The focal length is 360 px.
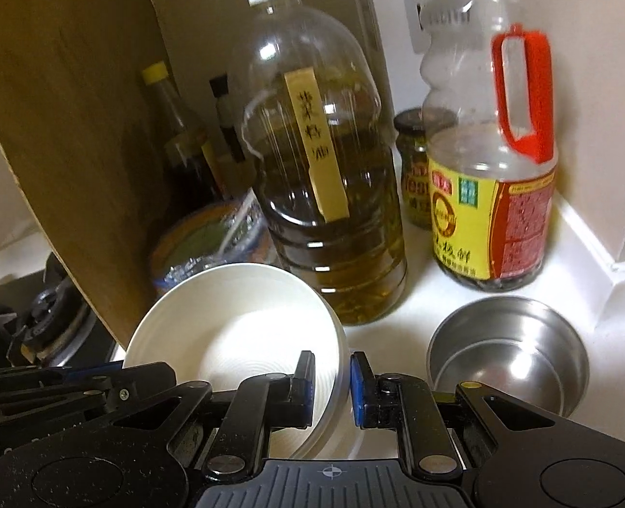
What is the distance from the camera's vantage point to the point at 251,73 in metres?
0.207

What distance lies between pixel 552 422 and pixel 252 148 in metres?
0.232

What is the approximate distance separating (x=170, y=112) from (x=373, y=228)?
313 millimetres

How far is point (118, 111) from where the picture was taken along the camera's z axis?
342mm

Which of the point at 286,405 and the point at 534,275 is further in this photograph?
the point at 534,275

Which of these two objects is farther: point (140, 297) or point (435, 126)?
point (140, 297)

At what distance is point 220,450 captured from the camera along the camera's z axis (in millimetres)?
60

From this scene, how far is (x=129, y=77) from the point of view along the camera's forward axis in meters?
0.359

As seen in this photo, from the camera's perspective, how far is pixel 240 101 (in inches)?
8.71

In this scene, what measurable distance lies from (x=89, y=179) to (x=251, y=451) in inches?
12.91

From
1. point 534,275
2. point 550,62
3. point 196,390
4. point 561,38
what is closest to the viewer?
point 196,390

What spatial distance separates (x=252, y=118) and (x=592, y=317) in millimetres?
310

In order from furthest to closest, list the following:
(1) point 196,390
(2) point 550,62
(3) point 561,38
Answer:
(3) point 561,38 → (2) point 550,62 → (1) point 196,390

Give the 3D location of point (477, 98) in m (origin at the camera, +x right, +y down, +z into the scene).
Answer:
(0.112, -0.109, 0.214)

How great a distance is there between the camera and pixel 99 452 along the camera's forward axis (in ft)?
0.172

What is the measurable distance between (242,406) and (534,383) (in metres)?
0.238

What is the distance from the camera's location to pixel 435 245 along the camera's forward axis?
317mm

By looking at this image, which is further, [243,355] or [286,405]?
[243,355]

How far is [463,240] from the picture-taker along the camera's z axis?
10.75 inches

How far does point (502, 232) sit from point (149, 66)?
46.5 cm

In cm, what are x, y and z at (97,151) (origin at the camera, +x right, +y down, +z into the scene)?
(-21.6, -10.5, 30.7)

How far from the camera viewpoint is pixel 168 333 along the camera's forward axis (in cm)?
17.3

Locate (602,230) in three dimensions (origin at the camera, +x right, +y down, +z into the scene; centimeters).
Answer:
(23.5, -2.3, 22.4)
